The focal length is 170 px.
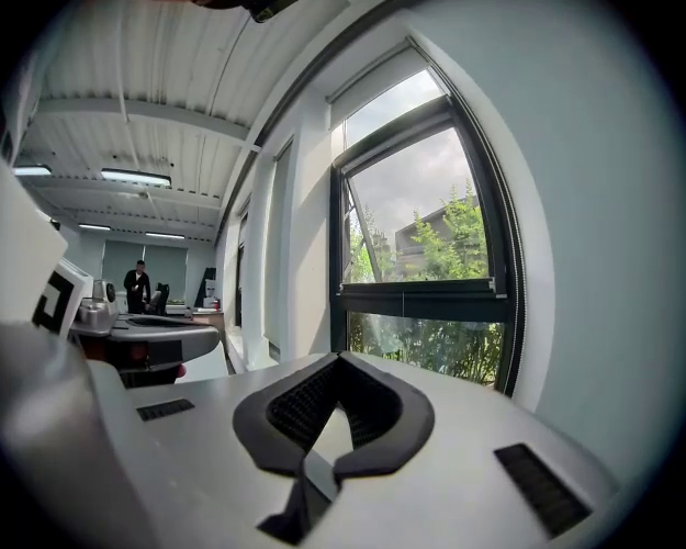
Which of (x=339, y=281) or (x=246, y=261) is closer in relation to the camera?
(x=339, y=281)

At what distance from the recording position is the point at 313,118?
0.815 meters

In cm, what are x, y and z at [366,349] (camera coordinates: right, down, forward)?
(13.0, 42.5, 89.4)

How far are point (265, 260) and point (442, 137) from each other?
1.551 meters

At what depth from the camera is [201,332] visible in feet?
0.324

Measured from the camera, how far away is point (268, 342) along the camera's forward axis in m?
1.438

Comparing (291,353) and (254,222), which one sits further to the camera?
(254,222)

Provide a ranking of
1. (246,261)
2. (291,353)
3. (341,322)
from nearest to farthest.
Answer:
(291,353)
(341,322)
(246,261)

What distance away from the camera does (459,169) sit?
1.803 feet

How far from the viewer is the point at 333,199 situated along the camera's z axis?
35.07 inches

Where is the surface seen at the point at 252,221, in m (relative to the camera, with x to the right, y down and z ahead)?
(-0.851, -0.503, 1.423)

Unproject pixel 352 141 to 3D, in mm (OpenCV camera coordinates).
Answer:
(74, -953, 1001)

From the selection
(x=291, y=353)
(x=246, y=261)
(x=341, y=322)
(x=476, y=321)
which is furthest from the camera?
(x=246, y=261)

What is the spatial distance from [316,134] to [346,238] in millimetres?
684

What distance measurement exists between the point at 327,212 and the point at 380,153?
43.8 cm

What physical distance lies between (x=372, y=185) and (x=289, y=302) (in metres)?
0.767

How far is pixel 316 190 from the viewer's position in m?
0.820

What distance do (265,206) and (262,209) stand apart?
35 millimetres

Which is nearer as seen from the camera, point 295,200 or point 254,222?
point 295,200

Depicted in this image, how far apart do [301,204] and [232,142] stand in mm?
1604

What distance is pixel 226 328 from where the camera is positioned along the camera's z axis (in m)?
2.282

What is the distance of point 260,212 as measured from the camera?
4.823ft

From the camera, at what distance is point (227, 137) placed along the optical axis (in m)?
1.240
